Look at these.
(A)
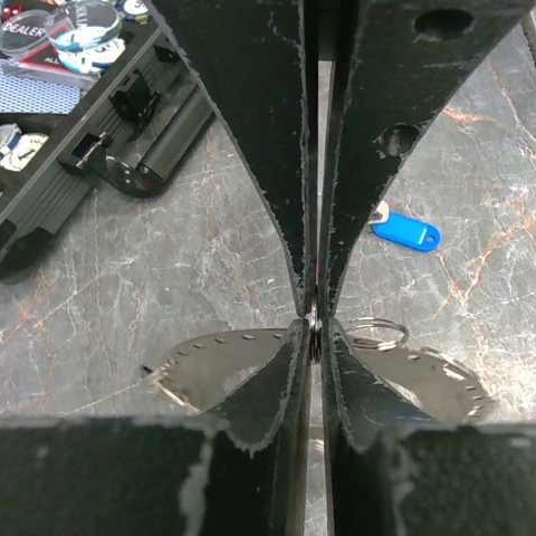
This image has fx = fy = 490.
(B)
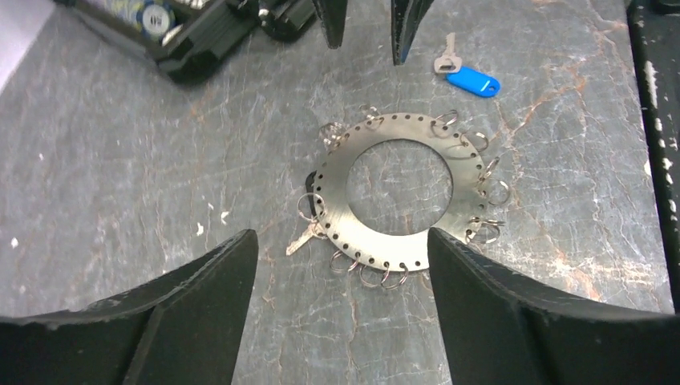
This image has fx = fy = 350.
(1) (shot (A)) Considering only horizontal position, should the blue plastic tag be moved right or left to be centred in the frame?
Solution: left
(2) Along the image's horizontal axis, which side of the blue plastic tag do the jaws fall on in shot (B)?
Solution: left
